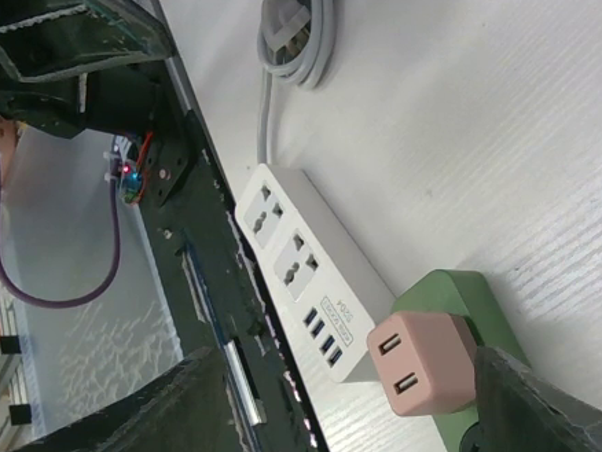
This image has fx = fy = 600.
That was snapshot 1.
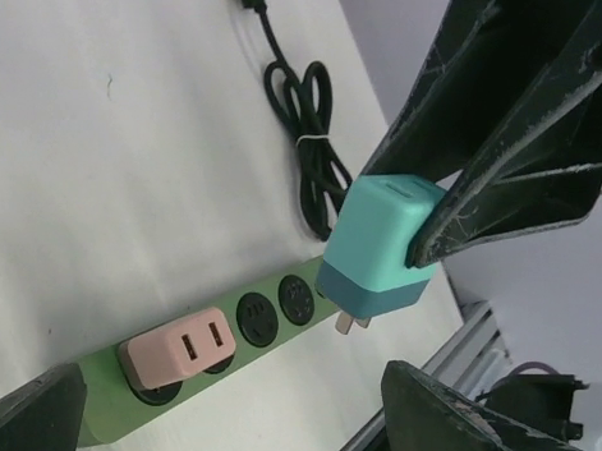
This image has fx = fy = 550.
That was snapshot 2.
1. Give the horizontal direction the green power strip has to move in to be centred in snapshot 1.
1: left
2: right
1
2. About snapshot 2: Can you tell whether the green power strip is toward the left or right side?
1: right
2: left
2
